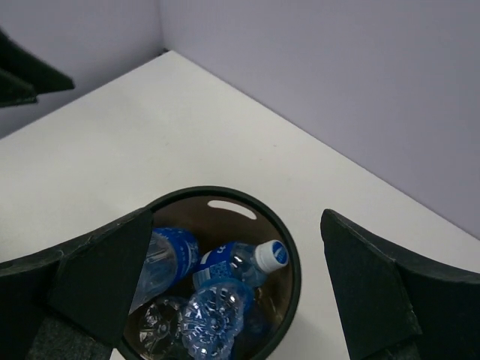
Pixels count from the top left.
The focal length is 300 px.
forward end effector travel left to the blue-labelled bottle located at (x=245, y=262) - 2 inches
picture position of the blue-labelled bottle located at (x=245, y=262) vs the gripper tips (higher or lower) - lower
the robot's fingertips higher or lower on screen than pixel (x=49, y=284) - higher
